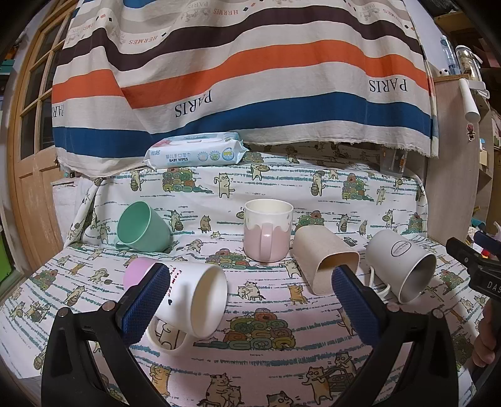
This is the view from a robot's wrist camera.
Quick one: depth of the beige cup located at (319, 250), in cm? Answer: about 23.7 cm
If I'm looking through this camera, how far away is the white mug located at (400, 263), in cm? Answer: about 19.1 cm
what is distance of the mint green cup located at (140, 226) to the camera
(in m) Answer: about 0.350 m
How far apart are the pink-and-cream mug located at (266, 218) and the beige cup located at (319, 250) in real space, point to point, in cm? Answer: about 9.3 cm
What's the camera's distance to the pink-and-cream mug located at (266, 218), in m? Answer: about 0.289 m
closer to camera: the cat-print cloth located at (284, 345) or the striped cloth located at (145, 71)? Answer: the cat-print cloth
